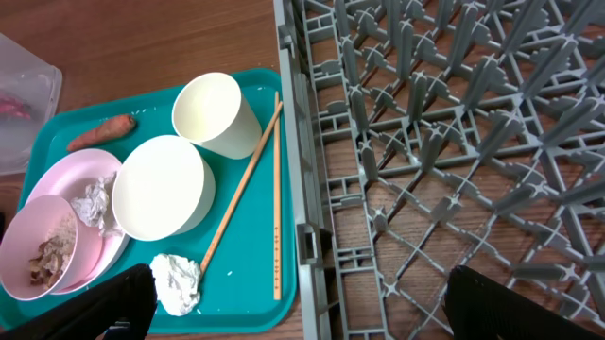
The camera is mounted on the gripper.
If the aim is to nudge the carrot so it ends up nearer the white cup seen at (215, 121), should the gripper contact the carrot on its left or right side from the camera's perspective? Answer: left
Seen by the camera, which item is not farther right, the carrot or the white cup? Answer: the carrot
